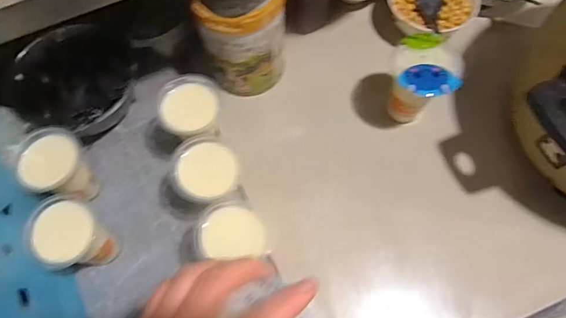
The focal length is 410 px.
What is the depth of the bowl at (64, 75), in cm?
65.4
